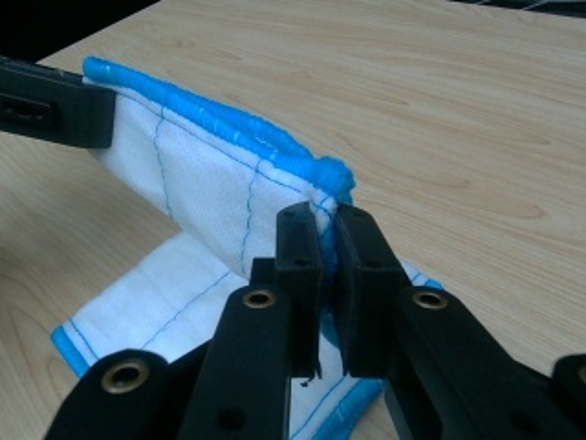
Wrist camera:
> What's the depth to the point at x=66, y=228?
Approximately 0.260 m.
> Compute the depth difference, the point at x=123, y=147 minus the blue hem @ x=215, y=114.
Depth difference is 0.029 m.
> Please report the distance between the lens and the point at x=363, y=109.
It's 0.310 m away.
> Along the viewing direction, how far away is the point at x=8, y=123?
I'd say 0.138 m.
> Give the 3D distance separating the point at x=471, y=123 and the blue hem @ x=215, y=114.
Straight line: 0.226 m.
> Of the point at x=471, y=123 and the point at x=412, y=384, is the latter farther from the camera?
Nope
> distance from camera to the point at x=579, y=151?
The point at x=579, y=151 sits about 0.251 m away.
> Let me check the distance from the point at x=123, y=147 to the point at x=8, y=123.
Close to 0.041 m.
